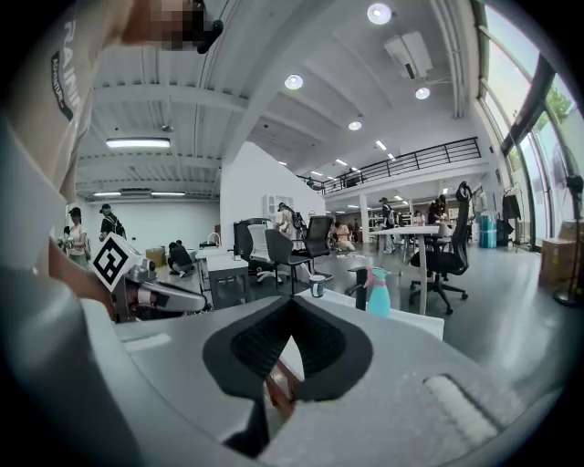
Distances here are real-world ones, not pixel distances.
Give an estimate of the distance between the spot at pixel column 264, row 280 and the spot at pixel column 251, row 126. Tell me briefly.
roughly 230cm
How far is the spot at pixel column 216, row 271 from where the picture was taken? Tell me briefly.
About 115cm from the camera.
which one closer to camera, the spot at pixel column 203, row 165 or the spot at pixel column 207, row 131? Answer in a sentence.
Pretty sure it's the spot at pixel column 207, row 131.
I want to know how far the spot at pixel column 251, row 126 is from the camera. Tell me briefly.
Roughly 164cm from the viewpoint.
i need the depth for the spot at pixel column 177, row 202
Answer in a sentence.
The depth is 431cm.
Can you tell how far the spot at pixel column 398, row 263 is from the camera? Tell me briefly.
230cm or so.
